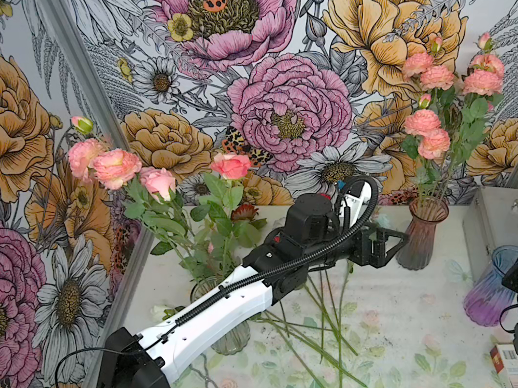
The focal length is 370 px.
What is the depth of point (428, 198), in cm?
96.6
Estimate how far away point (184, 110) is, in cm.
100.3
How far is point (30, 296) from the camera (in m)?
0.745
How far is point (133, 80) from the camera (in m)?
0.938
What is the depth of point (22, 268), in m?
0.728
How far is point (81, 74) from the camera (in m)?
0.892
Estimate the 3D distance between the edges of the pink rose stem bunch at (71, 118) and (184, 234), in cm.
26.1
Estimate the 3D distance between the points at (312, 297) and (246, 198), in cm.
44.9
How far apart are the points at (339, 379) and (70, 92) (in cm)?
92.5
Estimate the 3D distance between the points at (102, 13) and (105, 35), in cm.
4.9
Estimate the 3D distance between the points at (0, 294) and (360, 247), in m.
0.655
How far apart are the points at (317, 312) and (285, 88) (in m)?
0.594
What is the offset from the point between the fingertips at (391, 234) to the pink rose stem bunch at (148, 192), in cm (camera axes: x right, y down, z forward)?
-44.3, -7.5, -3.6
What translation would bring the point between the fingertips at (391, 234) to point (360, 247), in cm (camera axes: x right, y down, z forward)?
-6.8, 2.4, -8.2
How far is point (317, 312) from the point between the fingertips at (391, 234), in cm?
37.8
